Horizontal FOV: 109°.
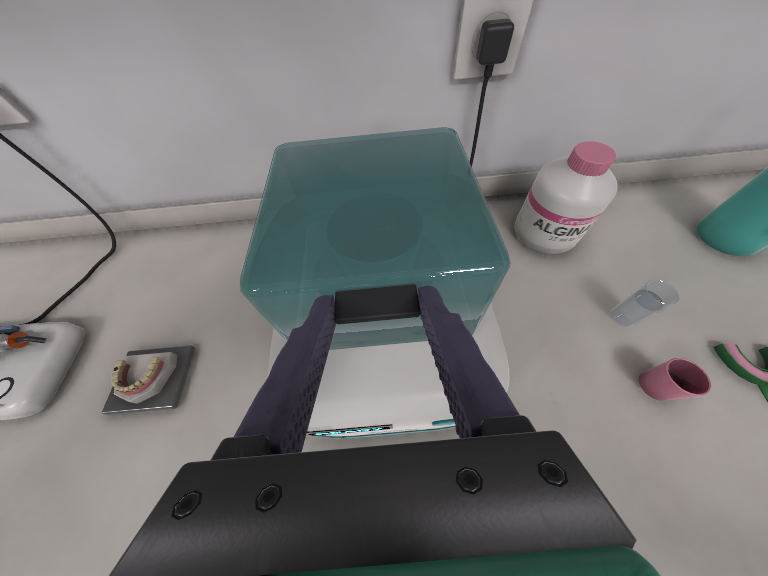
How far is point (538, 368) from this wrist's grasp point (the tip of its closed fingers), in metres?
0.326

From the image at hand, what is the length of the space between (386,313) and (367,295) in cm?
1.7

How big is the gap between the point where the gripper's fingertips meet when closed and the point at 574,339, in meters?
0.375

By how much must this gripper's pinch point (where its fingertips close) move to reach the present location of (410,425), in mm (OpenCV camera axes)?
(30, 125, 99)

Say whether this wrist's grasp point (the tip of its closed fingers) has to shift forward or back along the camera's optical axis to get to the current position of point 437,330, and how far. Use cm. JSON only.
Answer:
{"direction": "back", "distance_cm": 5.1}

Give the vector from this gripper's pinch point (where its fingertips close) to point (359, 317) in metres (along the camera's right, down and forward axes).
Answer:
(-0.010, 0.008, -0.012)

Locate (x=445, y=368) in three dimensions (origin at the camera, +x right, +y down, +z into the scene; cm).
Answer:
(2.3, 3.0, 10.1)

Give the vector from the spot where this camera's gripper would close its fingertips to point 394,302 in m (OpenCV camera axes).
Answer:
(0.010, -0.001, -0.009)

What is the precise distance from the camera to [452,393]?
89mm

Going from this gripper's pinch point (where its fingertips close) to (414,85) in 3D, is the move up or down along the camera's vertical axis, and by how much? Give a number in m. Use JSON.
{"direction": "up", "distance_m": 0.304}

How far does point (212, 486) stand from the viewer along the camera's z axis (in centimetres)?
5.3

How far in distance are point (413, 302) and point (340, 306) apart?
43mm

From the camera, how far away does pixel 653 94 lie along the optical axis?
43.2 centimetres

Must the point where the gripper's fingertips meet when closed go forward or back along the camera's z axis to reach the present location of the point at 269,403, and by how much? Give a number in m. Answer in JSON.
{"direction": "back", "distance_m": 0.083}

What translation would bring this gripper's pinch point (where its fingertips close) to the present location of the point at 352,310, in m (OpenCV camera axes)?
(-0.014, 0.004, -0.010)

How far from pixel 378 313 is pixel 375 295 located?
1.2 cm

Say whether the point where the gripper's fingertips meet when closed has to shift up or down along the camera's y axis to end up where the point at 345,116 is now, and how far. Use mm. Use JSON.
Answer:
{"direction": "up", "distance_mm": 277}

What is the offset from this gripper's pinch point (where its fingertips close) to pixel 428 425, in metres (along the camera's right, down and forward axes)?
(0.050, 0.132, 0.114)

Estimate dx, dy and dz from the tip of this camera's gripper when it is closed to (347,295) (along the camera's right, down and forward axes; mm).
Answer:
(-18, -5, -4)

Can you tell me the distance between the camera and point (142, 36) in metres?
0.332
